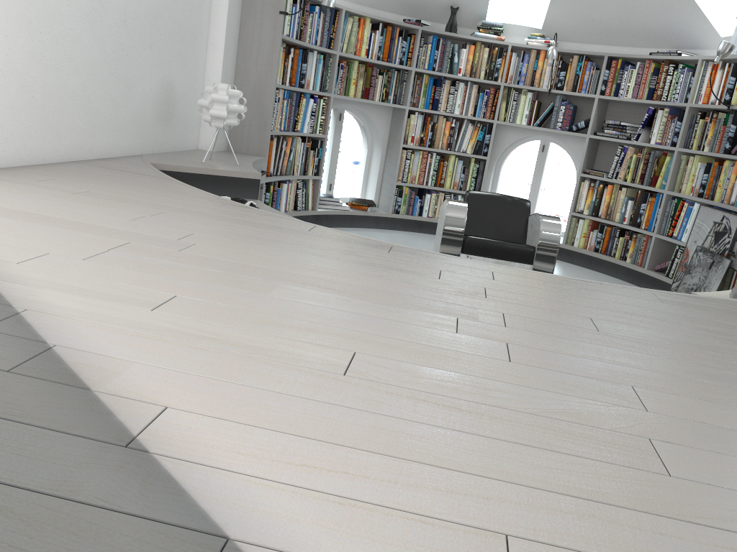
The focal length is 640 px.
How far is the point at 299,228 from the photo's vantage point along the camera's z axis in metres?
2.59

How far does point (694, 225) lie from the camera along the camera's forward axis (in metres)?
5.24

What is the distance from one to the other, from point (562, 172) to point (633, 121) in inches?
986

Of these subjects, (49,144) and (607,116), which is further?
(607,116)

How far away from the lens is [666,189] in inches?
222

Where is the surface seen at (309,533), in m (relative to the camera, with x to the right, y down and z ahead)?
(-0.07, 0.34, 0.78)

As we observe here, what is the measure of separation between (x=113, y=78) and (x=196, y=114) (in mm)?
1196

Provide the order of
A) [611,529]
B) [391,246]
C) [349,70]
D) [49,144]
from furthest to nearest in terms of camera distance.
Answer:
[349,70]
[49,144]
[391,246]
[611,529]

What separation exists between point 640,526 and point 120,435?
76 cm

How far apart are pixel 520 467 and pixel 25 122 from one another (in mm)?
2872

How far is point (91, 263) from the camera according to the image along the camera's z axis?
1.71 metres

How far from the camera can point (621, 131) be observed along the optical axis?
604cm

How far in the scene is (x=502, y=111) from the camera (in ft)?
21.6

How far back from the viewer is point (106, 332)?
4.20 ft

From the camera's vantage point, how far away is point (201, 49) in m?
4.71

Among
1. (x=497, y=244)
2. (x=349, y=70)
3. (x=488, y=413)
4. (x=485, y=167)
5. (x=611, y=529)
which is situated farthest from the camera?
(x=485, y=167)

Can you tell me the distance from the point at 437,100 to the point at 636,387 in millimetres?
5478

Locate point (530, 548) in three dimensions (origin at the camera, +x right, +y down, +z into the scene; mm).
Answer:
(208, 375, 820)

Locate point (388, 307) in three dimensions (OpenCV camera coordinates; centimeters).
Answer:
(5, 14, 173)

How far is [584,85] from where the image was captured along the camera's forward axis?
6.22m

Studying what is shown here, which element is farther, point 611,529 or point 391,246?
point 391,246

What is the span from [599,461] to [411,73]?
5.72 m

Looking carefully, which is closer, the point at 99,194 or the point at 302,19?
the point at 99,194
